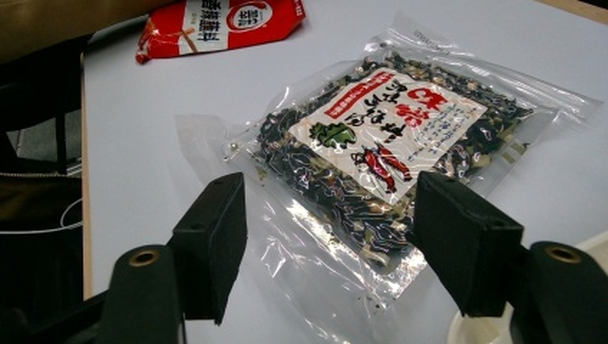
Estimate the camera's range to the surface at (198,50).
1) 229.6 cm
2) 125.0 cm
3) 68.1 cm
4) 37.1 cm
4) 37.1 cm

In terms of distance to the camera, which is greater: the surface at (567,106) or the surface at (55,179)?
1) the surface at (567,106)
2) the surface at (55,179)
2) the surface at (55,179)

Going by depth from the camera, is the surface at (585,242) the nearer one relative to the surface at (277,99)?
1) Yes
2) No
1) Yes

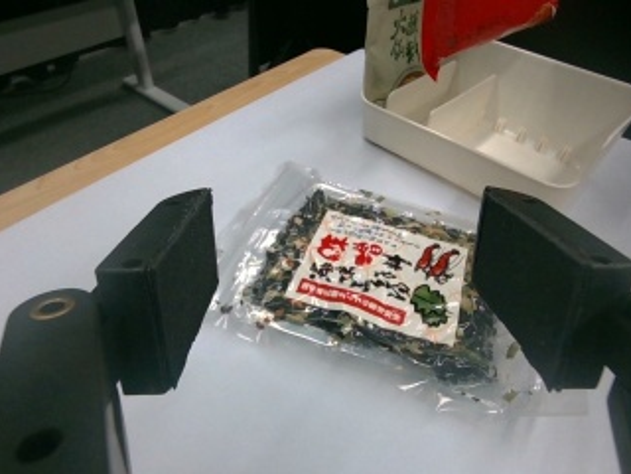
Estimate the camera's range to the surface at (369,281).
1) 31.1 cm
2) 15.5 cm
1) 31.1 cm

In terms of distance to the camera, which is greater: the surface at (38,125) or the surface at (562,153)?
1) the surface at (38,125)
2) the surface at (562,153)
1) the surface at (38,125)

Going by depth from the camera, is the surface at (490,390) the nearer one relative to the surface at (239,226)?
1) Yes
2) No
1) Yes

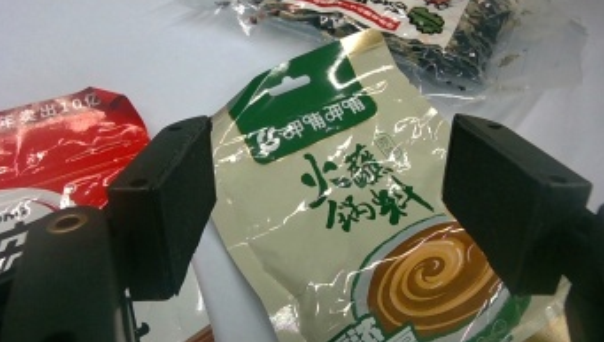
Estimate the camera's range to the surface at (252,20).
1) 12.3 cm
2) 17.9 cm
3) 37.8 cm
4) 26.0 cm
4) 26.0 cm

In terms of distance to the camera, which is greater: the surface at (473,268) or the surface at (193,130)?
1) the surface at (193,130)
2) the surface at (473,268)
2) the surface at (473,268)

Going by depth from the camera, is the surface at (319,160) the nearer one relative to the surface at (597,328)?
1) Yes
2) No
2) No

